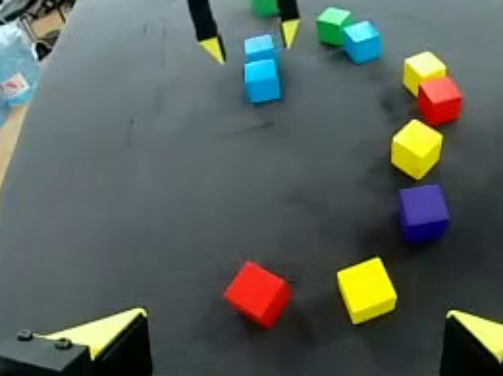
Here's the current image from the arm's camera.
The true width of the yellow cube seen at 367,290 is 32 mm.
Between the small light blue cube seen at 261,72 and the yellow cube seen at 367,290, the more distant from the lens is the small light blue cube.
